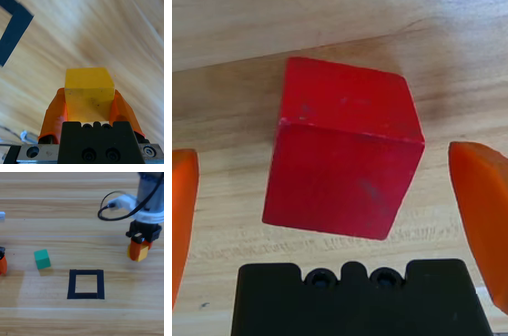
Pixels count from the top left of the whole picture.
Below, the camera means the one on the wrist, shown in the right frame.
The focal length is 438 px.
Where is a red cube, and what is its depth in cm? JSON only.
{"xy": [345, 148], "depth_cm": 11.9}
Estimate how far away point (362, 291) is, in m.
0.078
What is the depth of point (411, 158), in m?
0.120
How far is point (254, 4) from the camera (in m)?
0.138
